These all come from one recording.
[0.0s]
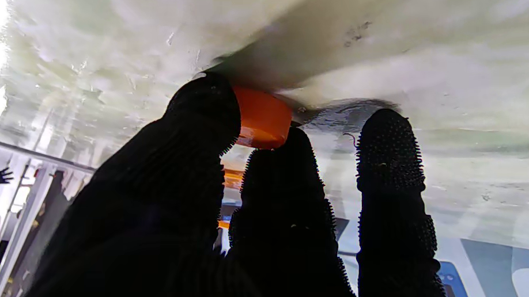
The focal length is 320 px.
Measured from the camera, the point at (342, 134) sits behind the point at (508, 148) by 1.0 inches.
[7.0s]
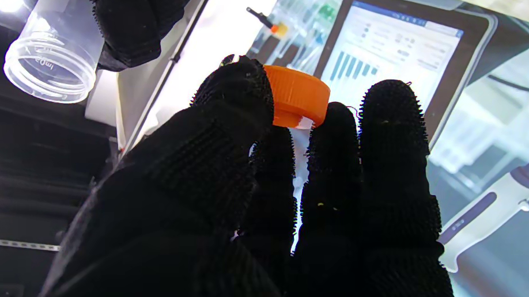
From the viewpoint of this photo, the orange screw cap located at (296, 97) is 4.6 inches away.
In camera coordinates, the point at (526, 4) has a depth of 15.8 inches.
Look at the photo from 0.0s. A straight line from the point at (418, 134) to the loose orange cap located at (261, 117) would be 2.4 inches long.
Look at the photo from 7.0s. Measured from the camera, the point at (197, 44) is 52.6 inches away.
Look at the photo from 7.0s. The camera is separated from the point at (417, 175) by 4.3 inches.
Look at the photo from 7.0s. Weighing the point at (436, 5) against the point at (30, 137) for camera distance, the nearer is the point at (436, 5).
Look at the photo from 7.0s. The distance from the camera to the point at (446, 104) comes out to 24.6 inches.
